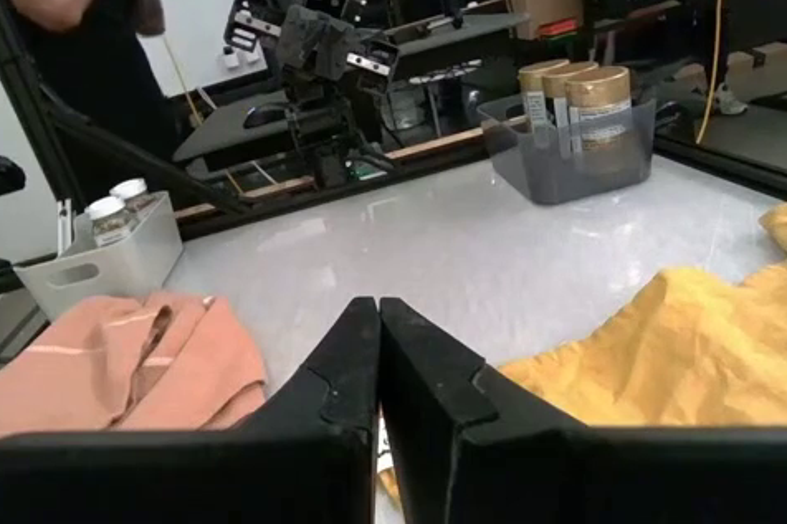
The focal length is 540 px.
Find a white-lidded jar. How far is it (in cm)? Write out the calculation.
Pixel: (113, 219)
Endpoints: (93, 225), (131, 213)
Span in the image = √((131 − 93)² + (225 − 213)²) = 40 px
Real span ≈ 4.3 cm
Distance = focal length × real span ÷ span in the image = 540 × 4.3 ÷ 40 = 58.0 cm
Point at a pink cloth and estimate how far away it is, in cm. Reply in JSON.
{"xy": [134, 366], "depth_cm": 40.4}
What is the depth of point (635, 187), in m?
0.544
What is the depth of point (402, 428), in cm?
8.4
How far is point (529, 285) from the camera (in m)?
0.429
